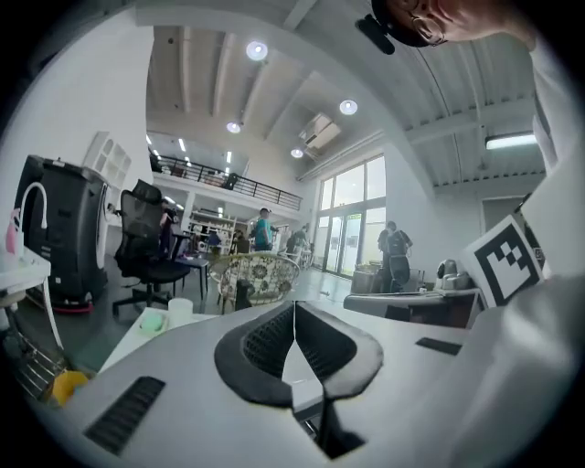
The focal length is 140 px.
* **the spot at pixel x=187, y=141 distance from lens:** 4.05 meters
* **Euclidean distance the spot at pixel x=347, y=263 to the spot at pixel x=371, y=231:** 1.34 meters
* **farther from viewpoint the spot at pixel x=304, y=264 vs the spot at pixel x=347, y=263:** the spot at pixel x=304, y=264
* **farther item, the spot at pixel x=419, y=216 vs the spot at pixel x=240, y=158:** the spot at pixel x=240, y=158
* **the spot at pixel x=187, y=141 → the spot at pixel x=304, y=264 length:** 6.95 meters
